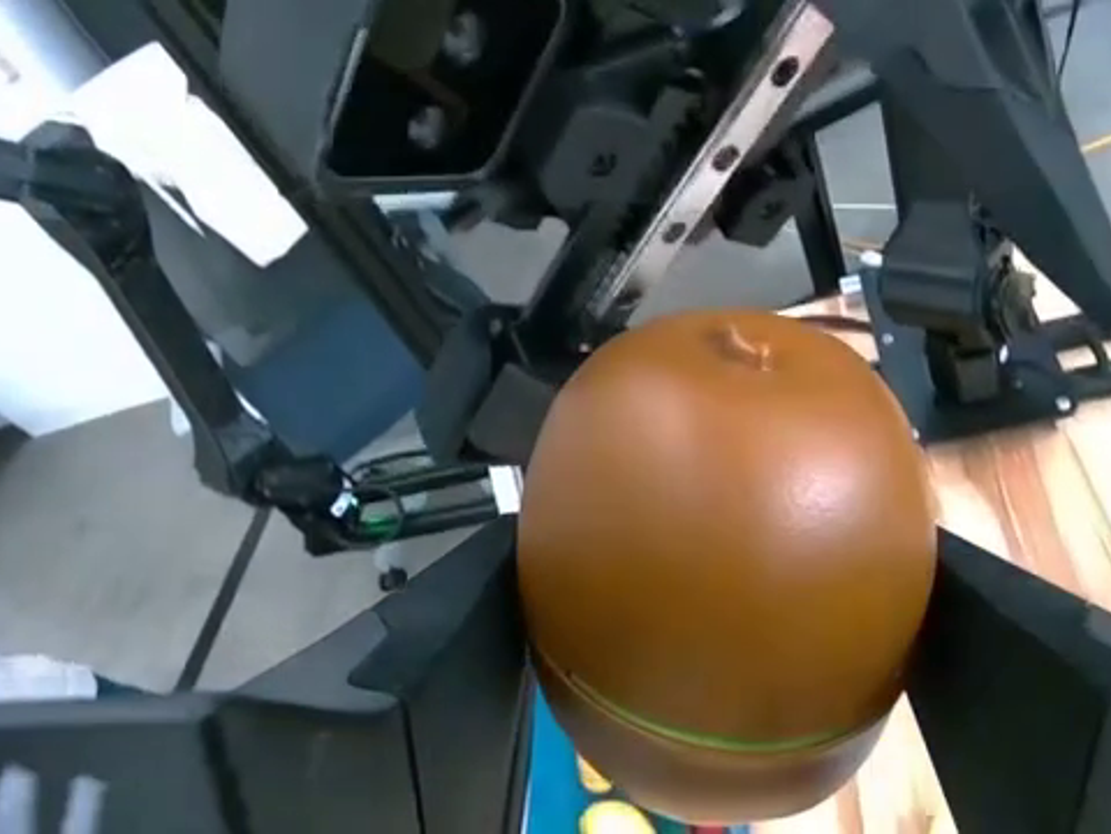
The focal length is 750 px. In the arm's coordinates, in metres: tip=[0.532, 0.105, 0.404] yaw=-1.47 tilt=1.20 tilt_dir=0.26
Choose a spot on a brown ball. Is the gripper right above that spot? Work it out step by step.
Brown ball: pixel (730, 533)
Spot straight below the gripper: (715, 544)
Offset right in the picture ≈ 0.009 m
Offset up in the picture ≈ -0.022 m
Picture right, in the arm's axes = (cos(yaw), sin(yaw)) = (cos(-1.47), sin(-1.47)) = (0.101, -0.995)
Picture up, in the arm's axes = (-sin(yaw), cos(yaw)) = (0.995, 0.101)
Move = offset right * picture right + offset up * picture up = 0.009 * (0.101, -0.995) + (-0.022) * (0.995, 0.101) = (-0.021, -0.011) m
Goal = tip + move = (0.532, 0.105) + (-0.021, -0.011) = (0.511, 0.094) m
Distance to move = sqrt((-0.021)^2 + (-0.011)^2) = 0.024 m
Lined up (within 0.02 m)? 0.024 >= 0.02, so no
